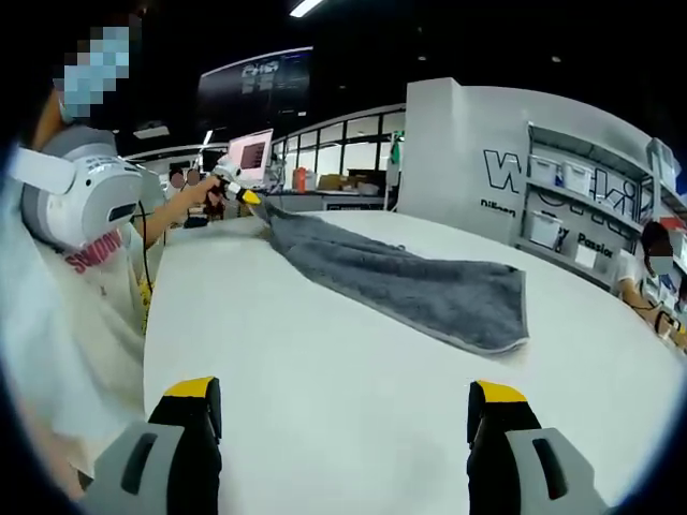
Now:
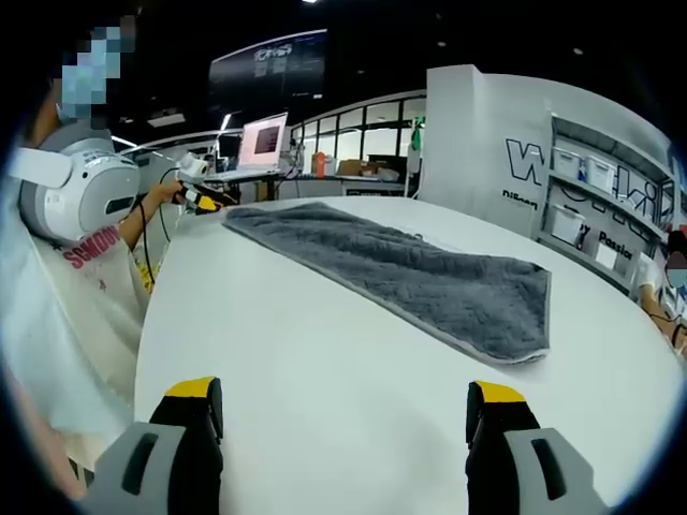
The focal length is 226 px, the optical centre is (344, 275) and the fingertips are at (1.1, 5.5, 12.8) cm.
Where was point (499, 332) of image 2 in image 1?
[483, 326]
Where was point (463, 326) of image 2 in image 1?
[450, 324]
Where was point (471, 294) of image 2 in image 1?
[453, 295]
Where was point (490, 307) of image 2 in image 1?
[471, 305]
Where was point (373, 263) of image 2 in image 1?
[361, 272]
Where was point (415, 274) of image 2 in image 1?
[400, 280]
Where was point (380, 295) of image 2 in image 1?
[373, 300]
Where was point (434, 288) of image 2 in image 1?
[419, 291]
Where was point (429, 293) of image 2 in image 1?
[416, 296]
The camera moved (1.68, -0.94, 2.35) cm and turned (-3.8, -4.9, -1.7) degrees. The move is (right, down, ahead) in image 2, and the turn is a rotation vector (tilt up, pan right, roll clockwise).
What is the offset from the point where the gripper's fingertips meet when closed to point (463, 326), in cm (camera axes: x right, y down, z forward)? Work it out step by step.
Same point in image 1: (450, 324)
Lens distortion: too large to triangulate
Depth: about 21.1 cm
Right of the camera: about 12.5 cm
Down from the camera: about 5.4 cm
From the fingertips = (right, down, depth) - fingertips = (12.5, 5.4, 21.1) - (1.1, 5.5, 12.8) = (11.4, -0.1, 8.3) cm
Is that point where the fingertips would close? no
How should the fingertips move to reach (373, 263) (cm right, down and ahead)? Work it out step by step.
Same point in image 1: (361, 272)
Lens distortion: small
Corrected for the turn = (361, 272) rotated by (3.8, 4.9, 1.7) degrees = (381, 258)
Shift in x = 381 - 373 = 8 px, too small to triangulate
Depth: about 32.8 cm
Right of the camera = (x - centre x) * depth / focal length = (373 - 344) * 32.8 / 226 = 4.2 cm
Down from the camera = (y - centre y) * depth / focal length = (263 - 275) * 32.8 / 226 = -1.7 cm
From the fingertips = (right, down, depth) - fingertips = (4.2, -1.7, 32.8) - (1.1, 5.5, 12.8) = (3.1, -7.2, 20.0) cm
Is that point where the fingertips would close? no
